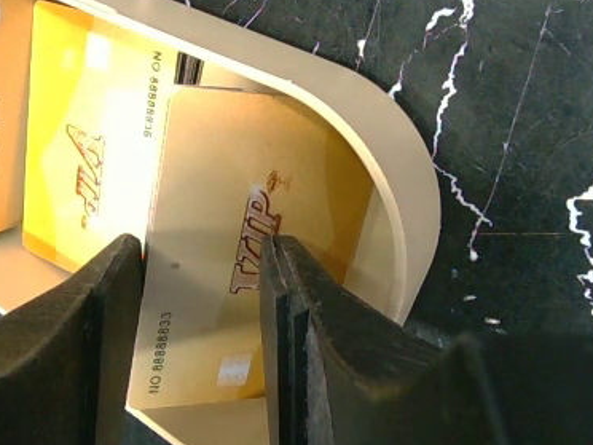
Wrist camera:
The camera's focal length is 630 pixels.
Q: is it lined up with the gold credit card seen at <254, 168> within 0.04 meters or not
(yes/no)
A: Yes.
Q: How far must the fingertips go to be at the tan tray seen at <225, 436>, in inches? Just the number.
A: 1.9
